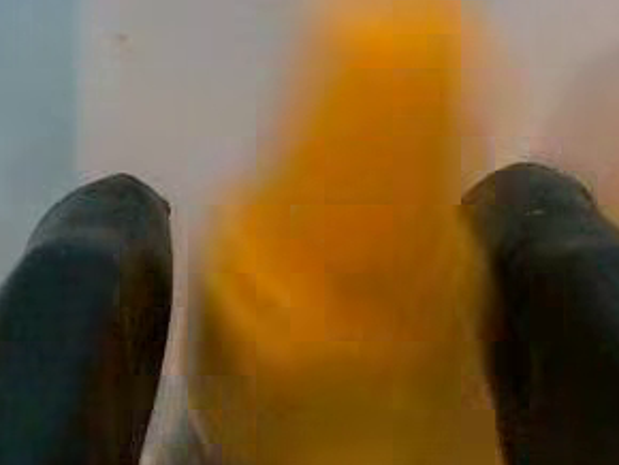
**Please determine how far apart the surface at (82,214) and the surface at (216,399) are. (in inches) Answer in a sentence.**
The actual distance between the surface at (82,214) and the surface at (216,399) is close to 0.9 in.

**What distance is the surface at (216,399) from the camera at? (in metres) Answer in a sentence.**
The distance from the camera to the surface at (216,399) is 0.088 m.

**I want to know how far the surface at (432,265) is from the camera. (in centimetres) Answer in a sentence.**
From where the picture was taken, the surface at (432,265) is about 8.8 cm away.

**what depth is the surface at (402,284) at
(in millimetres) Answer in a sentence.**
Relative to the camera, the surface at (402,284) sits at a depth of 87 mm.

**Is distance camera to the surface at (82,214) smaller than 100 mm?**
Yes.

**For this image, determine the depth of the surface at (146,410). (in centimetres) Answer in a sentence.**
Along the camera's viewing axis, the surface at (146,410) is 7.6 cm out.

